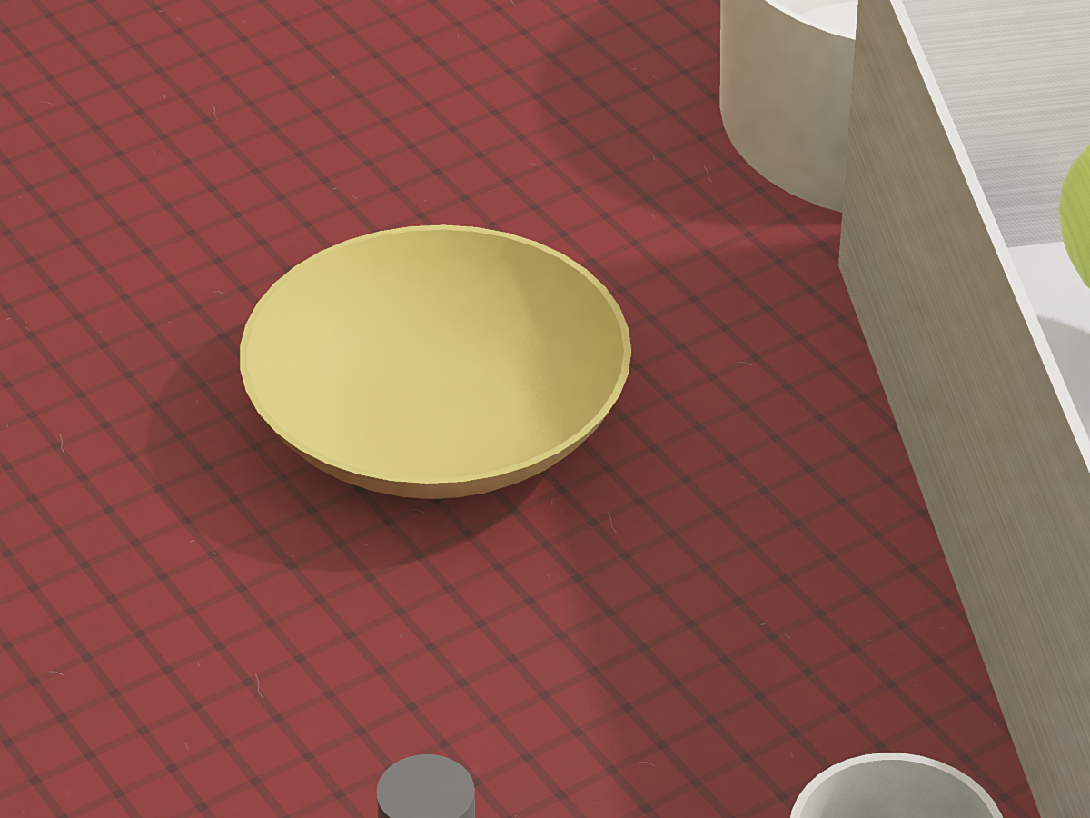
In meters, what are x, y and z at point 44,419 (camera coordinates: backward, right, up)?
(-1.390, -0.204, -0.004)

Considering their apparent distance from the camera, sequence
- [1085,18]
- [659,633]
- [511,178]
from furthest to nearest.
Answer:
1. [511,178]
2. [1085,18]
3. [659,633]

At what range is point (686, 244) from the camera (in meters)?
1.473

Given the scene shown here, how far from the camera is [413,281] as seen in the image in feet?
4.665

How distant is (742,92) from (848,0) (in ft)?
0.424

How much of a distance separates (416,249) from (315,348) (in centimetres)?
6.2

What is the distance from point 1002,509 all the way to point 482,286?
281 millimetres

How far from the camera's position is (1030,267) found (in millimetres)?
1456

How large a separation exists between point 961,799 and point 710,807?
14.1 cm

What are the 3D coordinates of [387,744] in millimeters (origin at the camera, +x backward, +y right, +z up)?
(-1257, -58, -124)

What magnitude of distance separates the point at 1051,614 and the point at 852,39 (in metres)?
0.332

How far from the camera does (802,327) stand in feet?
4.697

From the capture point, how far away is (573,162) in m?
1.515

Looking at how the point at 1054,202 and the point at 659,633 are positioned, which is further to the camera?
the point at 1054,202

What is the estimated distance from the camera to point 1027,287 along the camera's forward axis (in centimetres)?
144.6

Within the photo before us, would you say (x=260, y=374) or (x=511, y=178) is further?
(x=511, y=178)

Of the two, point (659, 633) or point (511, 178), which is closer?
point (659, 633)

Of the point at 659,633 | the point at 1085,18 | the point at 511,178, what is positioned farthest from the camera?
the point at 511,178

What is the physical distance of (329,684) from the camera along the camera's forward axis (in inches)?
50.38

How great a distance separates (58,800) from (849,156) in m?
0.431

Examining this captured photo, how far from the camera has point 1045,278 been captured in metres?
1.451

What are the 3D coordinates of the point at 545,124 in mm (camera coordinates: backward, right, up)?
(-1536, 0, 128)

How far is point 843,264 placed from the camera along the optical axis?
1.452 meters
